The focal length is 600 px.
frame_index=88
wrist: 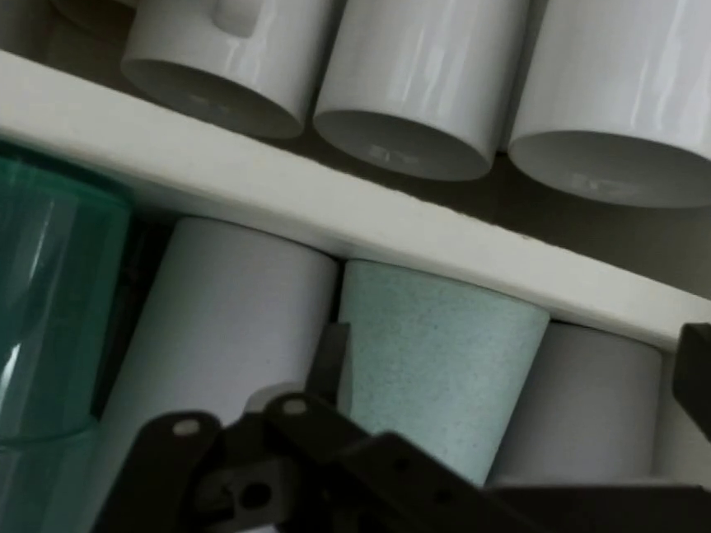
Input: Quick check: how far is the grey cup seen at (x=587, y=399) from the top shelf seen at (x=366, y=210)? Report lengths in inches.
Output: approximately 6 inches
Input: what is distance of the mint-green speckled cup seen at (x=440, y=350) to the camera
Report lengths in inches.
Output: approximately 8 inches
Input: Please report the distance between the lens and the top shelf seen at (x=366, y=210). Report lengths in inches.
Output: approximately 7 inches
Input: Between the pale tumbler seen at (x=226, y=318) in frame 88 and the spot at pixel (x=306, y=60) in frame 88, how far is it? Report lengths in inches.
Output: approximately 6 inches
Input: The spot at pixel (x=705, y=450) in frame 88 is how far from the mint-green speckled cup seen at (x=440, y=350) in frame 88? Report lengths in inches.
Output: approximately 5 inches
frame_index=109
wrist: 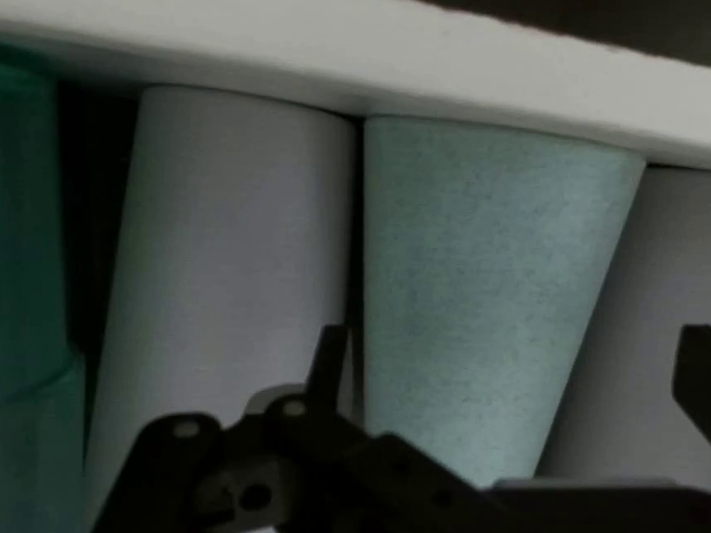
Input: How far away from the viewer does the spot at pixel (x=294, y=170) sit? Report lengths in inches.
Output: approximately 7 inches
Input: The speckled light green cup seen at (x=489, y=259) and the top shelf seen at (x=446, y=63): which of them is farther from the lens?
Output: the speckled light green cup
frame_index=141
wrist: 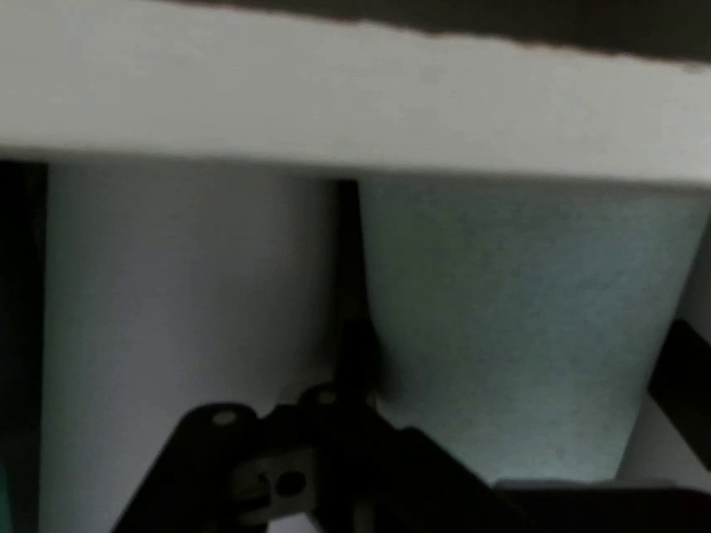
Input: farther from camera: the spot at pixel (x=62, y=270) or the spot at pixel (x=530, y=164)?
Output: the spot at pixel (x=62, y=270)
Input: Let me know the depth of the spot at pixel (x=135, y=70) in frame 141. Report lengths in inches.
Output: approximately 3 inches
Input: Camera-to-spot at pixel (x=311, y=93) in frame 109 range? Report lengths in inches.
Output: approximately 6 inches
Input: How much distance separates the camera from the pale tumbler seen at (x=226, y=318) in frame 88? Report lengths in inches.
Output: approximately 9 inches
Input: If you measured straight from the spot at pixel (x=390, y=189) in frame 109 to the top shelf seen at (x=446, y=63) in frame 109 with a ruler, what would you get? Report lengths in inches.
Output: approximately 2 inches
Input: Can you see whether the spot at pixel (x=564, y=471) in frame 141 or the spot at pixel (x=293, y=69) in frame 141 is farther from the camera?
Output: the spot at pixel (x=564, y=471) in frame 141
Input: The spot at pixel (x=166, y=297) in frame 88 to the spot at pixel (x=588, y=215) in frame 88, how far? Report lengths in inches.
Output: approximately 10 inches
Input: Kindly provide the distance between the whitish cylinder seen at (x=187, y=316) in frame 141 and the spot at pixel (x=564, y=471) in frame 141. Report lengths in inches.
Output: approximately 4 inches
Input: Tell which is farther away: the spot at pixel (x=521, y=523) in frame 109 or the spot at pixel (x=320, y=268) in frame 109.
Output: the spot at pixel (x=320, y=268) in frame 109
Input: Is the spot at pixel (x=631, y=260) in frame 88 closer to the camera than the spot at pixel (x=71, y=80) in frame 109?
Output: nope
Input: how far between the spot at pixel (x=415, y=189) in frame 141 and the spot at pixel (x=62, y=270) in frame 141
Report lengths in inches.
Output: approximately 3 inches
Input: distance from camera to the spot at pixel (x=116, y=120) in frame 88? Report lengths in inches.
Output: approximately 6 inches
